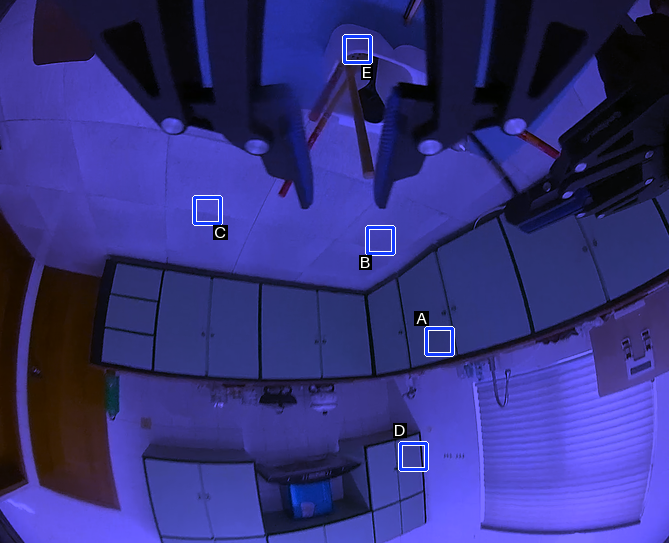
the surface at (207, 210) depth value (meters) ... 1.28
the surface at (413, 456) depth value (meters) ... 2.07
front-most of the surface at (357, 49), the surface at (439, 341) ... surface at (357, 49)
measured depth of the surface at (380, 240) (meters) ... 1.69
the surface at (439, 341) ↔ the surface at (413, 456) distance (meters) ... 1.33
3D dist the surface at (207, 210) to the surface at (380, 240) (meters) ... 1.01
